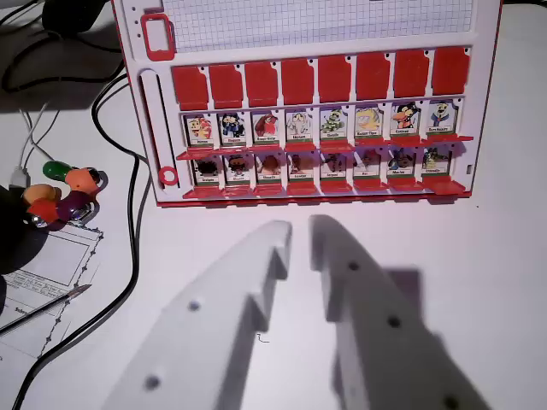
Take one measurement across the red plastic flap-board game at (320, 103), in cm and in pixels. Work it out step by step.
Real span: about 30.5 cm
Opposite edges: (135, 103), (485, 103)
Span in pixels = 485 - 135 = 350 px
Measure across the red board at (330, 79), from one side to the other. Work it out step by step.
Real span: about 2.7 cm
Opposite edges: (318, 79), (350, 79)
Span in pixels = 350 - 318 = 32 px
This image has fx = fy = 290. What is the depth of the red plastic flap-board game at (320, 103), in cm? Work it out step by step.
Depth = focal length * real span / span in pixels = 290 * 30.5 / 350 = 25.3 cm
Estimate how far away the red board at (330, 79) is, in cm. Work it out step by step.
Depth = focal length * real span / span in pixels = 290 * 2.7 / 32 = 24.5 cm
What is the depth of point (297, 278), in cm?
27.0
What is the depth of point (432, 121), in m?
0.262
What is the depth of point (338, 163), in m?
0.284
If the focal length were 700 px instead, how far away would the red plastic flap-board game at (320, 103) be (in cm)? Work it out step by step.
Depth = focal length * real span / span in pixels = 700 * 30.5 / 350 = 61.0 cm
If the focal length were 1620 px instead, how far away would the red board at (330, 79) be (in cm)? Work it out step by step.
Depth = focal length * real span / span in pixels = 1620 * 2.7 / 32 = 136.7 cm
